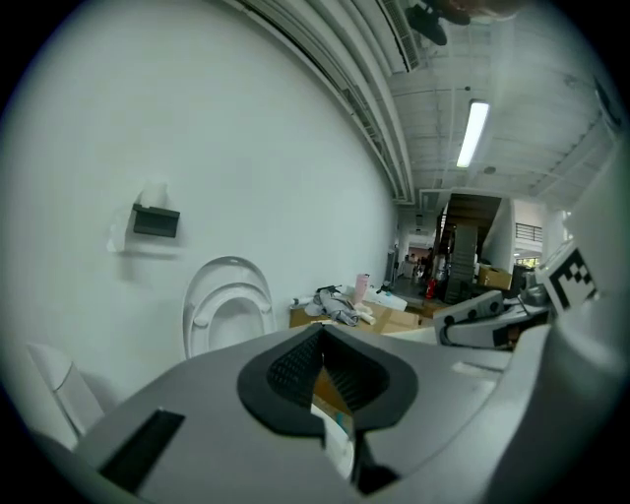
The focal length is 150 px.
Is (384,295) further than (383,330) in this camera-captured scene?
Yes

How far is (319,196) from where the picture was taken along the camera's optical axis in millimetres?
1139

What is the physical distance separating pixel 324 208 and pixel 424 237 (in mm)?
4836

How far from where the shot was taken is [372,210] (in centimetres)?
216.1

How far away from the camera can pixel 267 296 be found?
56.3cm

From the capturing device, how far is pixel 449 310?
0.145 metres

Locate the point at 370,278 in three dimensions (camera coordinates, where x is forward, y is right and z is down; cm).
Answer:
(249.3, 95.6, 48.8)

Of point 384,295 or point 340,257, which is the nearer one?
point 340,257

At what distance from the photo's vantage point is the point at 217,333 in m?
0.440

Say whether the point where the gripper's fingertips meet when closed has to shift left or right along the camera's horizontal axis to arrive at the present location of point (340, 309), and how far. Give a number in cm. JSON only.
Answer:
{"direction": "right", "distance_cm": 13.7}

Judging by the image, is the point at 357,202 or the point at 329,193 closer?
the point at 329,193

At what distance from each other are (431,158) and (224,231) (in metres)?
3.168

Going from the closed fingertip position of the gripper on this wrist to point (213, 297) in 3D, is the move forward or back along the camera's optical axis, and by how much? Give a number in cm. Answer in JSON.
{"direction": "forward", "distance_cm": 29.0}

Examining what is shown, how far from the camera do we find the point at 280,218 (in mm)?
876

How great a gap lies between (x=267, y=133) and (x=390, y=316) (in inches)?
57.13

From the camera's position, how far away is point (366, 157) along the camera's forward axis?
1.843 meters

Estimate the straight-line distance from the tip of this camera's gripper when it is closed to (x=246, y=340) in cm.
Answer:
60.5

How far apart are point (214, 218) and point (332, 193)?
982 millimetres

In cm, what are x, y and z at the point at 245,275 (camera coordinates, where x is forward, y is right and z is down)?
(55.9, -28.3, 10.0)

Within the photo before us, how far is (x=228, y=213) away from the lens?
0.636m

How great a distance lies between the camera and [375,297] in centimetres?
208.4

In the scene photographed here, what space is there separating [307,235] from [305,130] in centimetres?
79.6

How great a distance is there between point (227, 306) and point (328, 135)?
4.780ft

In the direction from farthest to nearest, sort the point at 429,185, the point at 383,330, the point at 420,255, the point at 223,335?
1. the point at 420,255
2. the point at 429,185
3. the point at 383,330
4. the point at 223,335

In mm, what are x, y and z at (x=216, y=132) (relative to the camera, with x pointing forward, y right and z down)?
(500, -462, -547)

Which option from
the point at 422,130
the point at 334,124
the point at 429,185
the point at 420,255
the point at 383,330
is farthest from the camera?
the point at 420,255

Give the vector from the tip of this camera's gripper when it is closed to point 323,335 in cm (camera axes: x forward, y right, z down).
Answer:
(-1.1, -0.3, 0.8)
